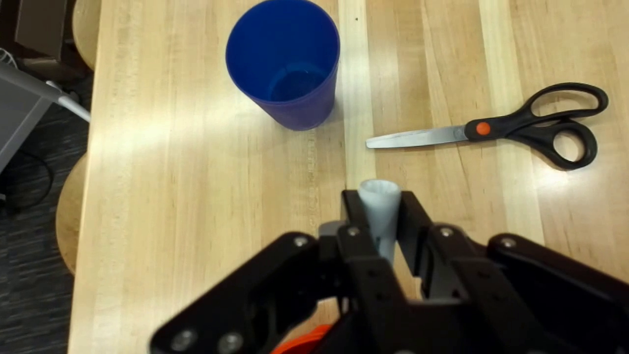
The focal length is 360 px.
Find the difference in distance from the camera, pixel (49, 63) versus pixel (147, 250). 104.3 cm.
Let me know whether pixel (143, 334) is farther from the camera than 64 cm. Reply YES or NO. NO
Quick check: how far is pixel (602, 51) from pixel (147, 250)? About 45.6 cm.
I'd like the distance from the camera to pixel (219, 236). Maybe 34.1 cm.
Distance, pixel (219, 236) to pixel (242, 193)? It's about 4.6 cm.
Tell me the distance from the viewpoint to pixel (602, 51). Estimated at 32.1 cm.
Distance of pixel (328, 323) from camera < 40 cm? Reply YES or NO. YES
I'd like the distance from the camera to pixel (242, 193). 34.6 cm or so.
